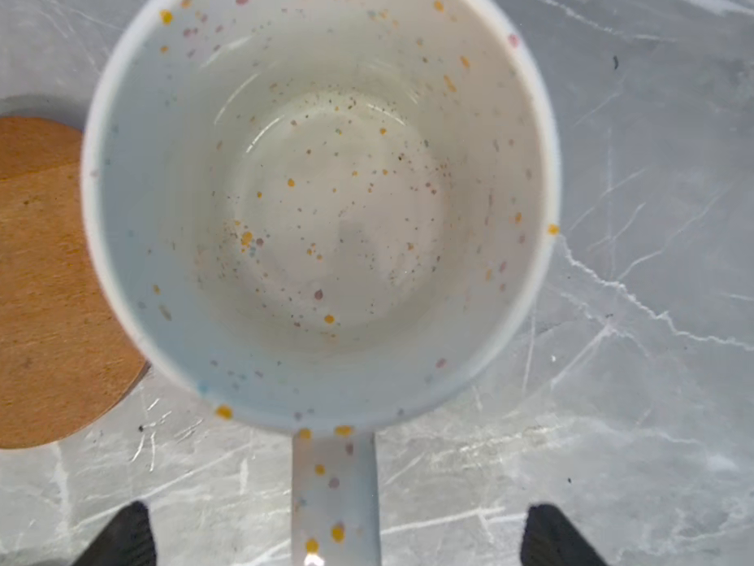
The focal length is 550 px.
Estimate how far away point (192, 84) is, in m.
0.127
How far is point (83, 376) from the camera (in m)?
0.191
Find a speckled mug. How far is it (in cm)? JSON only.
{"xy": [319, 177], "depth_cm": 19.1}
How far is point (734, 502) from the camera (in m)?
0.196
